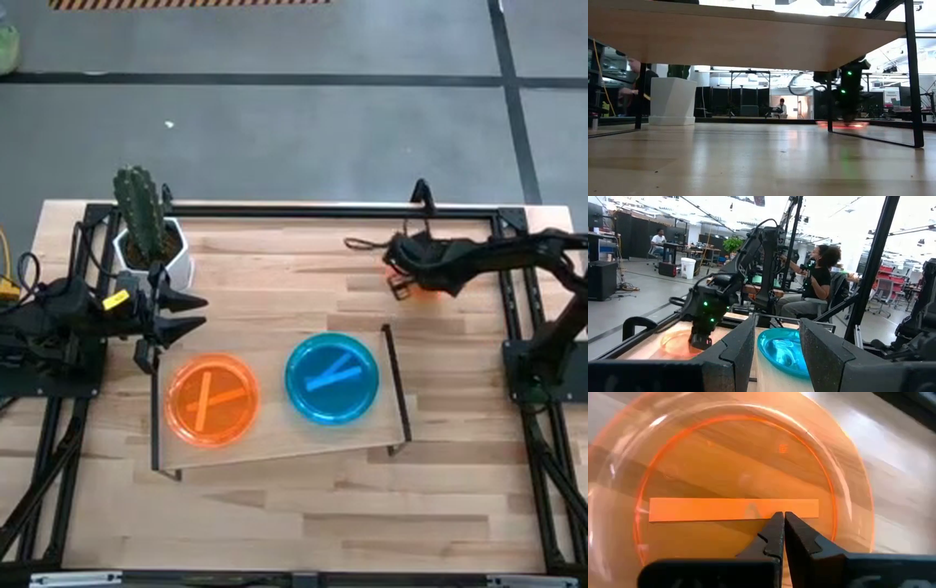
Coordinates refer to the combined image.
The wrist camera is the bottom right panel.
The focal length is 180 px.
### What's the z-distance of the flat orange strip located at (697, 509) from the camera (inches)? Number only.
3.5

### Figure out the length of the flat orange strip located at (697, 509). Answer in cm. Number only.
9.7

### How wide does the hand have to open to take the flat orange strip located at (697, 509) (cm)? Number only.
1.2

